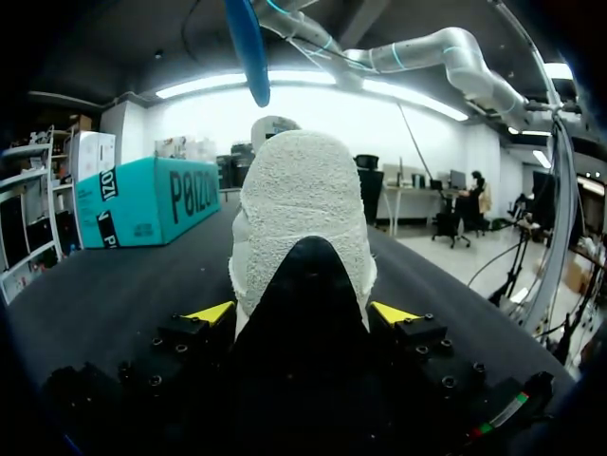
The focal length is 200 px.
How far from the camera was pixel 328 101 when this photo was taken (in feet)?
9.143

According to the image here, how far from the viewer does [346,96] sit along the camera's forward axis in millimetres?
2785

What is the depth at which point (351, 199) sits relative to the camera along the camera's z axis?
0.297ft

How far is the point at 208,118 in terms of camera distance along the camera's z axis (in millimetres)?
2621

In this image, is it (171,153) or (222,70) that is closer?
(222,70)

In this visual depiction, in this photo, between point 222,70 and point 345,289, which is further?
point 222,70

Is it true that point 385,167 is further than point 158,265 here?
Yes

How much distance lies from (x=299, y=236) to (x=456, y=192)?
4120mm

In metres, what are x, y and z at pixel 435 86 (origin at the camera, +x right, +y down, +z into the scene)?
(2.425, -2.690, 2.323)

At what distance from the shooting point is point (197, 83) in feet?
6.820

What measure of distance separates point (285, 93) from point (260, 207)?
3.448 meters

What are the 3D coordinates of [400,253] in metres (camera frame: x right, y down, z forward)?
(0.140, 0.029, 0.266)

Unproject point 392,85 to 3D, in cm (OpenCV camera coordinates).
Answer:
(141.7, -237.9, 233.1)

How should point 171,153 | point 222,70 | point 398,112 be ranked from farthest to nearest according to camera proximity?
point 398,112 → point 171,153 → point 222,70

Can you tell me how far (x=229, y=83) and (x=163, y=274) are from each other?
3.370 meters

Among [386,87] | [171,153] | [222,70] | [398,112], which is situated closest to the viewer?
[222,70]

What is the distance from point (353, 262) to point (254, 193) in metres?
0.055

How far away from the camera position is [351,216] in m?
0.091

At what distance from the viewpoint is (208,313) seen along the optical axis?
0.277 feet

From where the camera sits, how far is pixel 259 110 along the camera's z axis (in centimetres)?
270.9

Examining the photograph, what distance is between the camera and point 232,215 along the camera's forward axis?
1.821 feet

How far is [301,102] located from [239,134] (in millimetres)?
1123

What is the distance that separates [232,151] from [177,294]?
2798 mm
